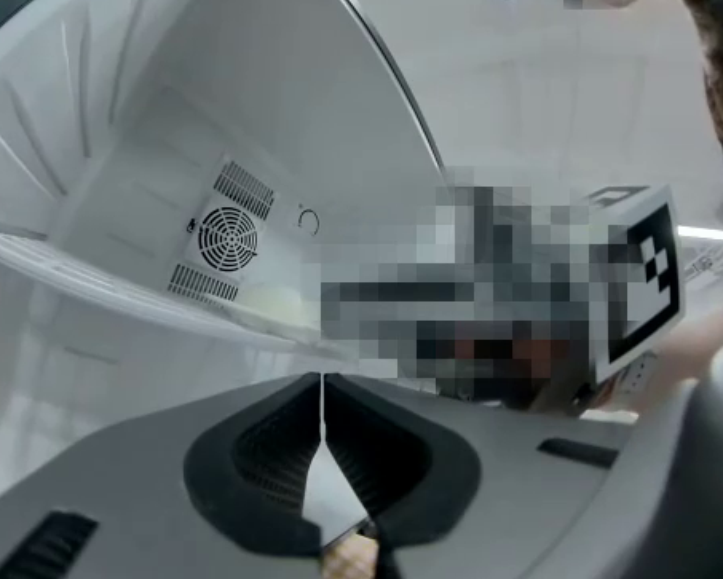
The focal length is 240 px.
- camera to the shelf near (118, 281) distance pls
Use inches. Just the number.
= 6.5
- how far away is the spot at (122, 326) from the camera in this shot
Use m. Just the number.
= 0.173
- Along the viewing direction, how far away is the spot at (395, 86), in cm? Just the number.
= 17.6
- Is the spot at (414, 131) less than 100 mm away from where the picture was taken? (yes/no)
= No.
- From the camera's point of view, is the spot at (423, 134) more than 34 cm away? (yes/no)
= No.
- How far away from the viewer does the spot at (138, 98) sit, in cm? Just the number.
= 12.9
